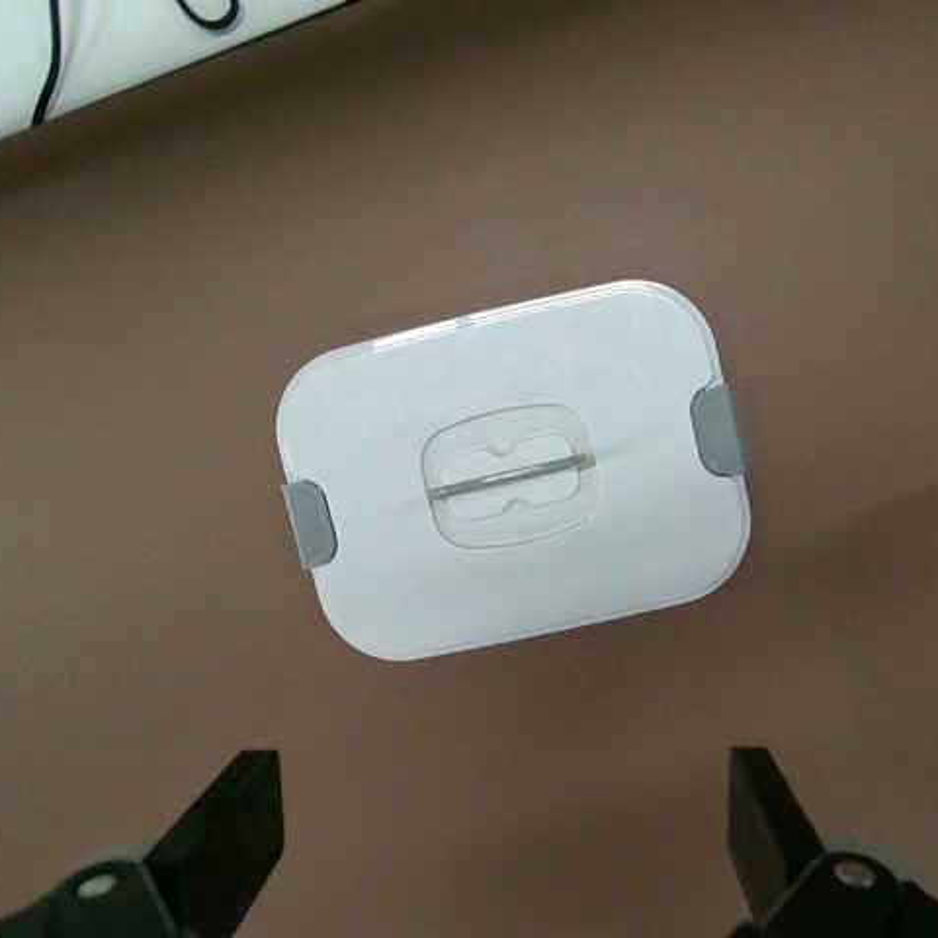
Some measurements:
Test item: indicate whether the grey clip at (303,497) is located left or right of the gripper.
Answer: left
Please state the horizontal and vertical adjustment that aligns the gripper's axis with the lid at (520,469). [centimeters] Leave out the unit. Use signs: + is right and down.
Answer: [-1.5, -3.4]
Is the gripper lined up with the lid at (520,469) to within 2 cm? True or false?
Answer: False
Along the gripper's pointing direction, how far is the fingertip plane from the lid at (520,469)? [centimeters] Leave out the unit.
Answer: 38.4
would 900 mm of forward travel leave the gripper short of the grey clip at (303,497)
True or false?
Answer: False
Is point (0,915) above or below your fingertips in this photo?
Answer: Below
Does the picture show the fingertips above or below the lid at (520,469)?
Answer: Below
